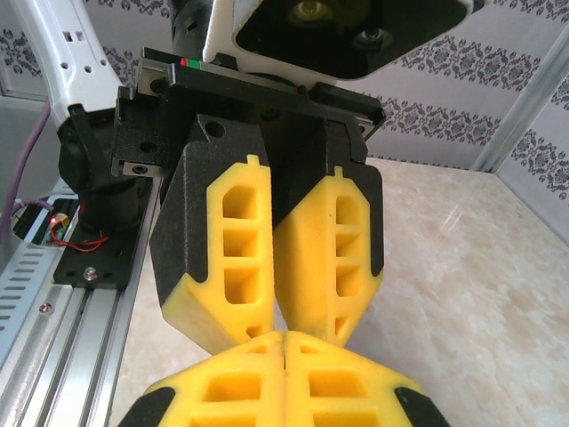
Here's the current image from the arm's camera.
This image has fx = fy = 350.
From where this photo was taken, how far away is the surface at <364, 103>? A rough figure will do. 14 centimetres.
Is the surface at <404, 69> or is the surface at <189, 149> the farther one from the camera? The surface at <404, 69>.
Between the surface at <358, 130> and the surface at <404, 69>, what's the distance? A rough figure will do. 64 centimetres.
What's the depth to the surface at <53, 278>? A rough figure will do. 35 centimetres.
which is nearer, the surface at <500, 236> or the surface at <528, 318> The surface at <528, 318>.
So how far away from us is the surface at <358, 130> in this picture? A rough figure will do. 13 centimetres.
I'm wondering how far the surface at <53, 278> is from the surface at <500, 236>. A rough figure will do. 66 centimetres.
